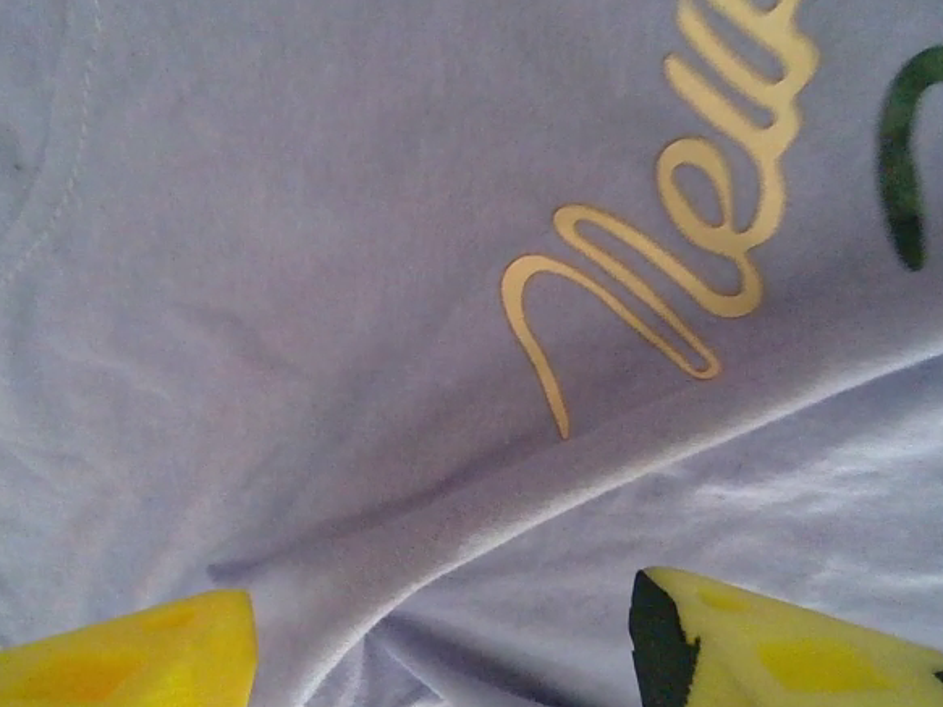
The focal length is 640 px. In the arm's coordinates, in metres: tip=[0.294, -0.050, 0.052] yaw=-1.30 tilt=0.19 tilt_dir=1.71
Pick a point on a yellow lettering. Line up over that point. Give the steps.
Yellow lettering: at (634, 285)
Going straight down, the gripper lands at: (478, 453)
Offset right in the picture ≈ 0.027 m
Offset up in the picture ≈ 0.037 m
Picture right, in the arm's axes = (cos(yaw), sin(yaw)) = (cos(-1.30), sin(-1.30)) = (0.267, -0.964)
Picture up, in the arm's axes = (-sin(yaw), cos(yaw)) = (0.964, 0.267)
Move = offset right × picture right + offset up × picture up = 0.027 × (0.267, -0.964) + 0.037 × (0.964, 0.267) = (0.043, -0.016) m
Goal = tip + move = (0.294, -0.050) + (0.043, -0.016) = (0.337, -0.066) m
Distance to move = √(0.043² + (-0.016)²) = 0.046 m
Lined up before moving (within 0.02 m)? 0.046 ≥ 0.02, so no
